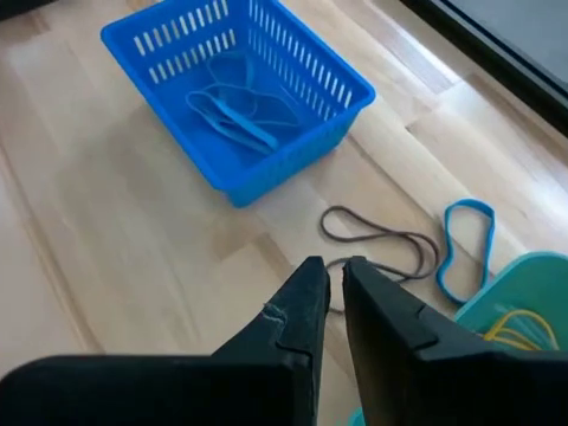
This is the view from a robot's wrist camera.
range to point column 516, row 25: 155 cm
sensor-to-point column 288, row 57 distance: 28 cm
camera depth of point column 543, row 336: 21 cm
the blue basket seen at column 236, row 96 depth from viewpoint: 30 cm
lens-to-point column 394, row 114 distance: 29 cm
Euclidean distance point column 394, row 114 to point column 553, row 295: 16 cm
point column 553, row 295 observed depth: 19 cm
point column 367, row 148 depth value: 28 cm
